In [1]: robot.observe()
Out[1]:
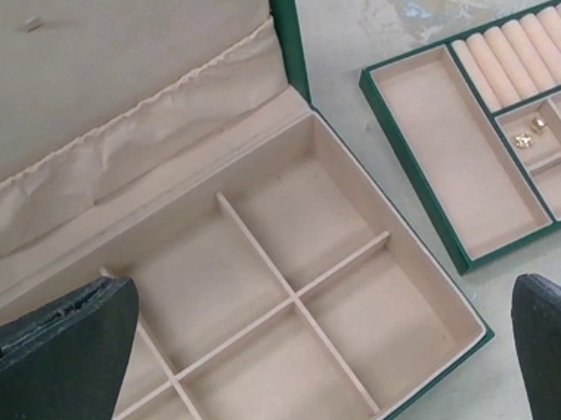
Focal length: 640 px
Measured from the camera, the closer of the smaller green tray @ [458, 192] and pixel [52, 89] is pixel [52, 89].
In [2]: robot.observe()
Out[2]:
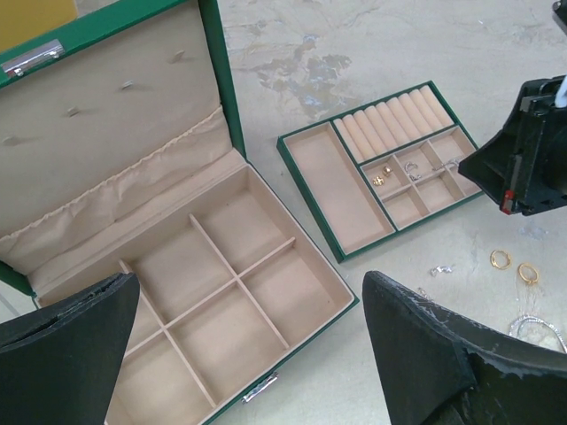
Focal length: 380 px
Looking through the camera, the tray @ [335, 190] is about 437 mm away.
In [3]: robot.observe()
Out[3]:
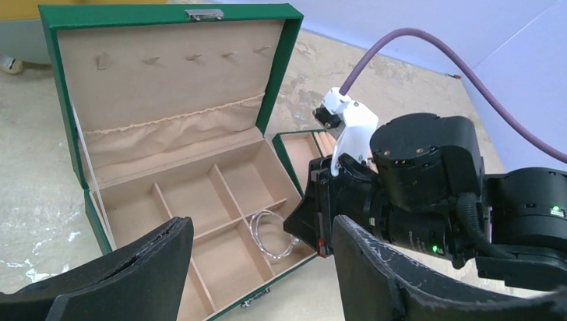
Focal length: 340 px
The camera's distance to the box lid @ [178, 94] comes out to 337 mm.
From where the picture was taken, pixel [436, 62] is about 917 mm away.
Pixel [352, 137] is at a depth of 322 mm.
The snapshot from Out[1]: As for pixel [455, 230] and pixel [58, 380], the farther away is pixel [455, 230].
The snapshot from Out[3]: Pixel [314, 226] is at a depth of 370 mm.
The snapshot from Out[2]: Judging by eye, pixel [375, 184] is 442 mm from the camera.
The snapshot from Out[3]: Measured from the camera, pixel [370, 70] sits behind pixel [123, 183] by 423 mm.
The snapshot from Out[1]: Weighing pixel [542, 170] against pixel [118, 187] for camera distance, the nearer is pixel [118, 187].
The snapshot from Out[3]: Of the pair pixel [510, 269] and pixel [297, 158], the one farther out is pixel [297, 158].
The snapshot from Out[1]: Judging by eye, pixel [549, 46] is 441 mm from the camera.
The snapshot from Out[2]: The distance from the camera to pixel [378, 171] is 450 mm.
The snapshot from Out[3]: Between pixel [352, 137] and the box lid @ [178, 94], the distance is 178 mm.
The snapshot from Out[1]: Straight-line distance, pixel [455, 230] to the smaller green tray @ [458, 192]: 33 mm.
